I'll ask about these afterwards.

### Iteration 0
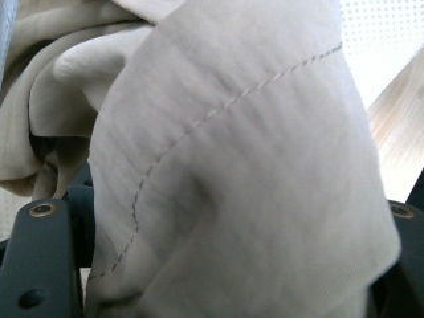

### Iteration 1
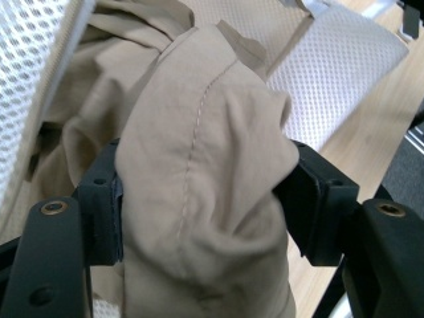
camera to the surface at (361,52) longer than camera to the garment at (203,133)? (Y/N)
Y.

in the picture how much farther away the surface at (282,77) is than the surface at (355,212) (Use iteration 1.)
16.4 centimeters.

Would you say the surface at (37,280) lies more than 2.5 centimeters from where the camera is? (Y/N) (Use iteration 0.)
Y.

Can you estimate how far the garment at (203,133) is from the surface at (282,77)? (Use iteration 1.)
17.8 centimeters.

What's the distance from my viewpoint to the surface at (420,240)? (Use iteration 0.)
7.2 centimeters.

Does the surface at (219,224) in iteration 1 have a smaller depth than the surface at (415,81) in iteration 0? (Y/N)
Y.

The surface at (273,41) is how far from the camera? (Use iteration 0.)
5.6 centimeters.

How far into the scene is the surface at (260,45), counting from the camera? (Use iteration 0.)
5.5 centimeters.

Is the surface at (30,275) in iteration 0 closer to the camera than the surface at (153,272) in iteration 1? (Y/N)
Y.

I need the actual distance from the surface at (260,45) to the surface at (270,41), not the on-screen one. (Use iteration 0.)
0.2 centimeters.

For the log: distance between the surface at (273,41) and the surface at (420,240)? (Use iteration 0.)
5.8 centimeters.

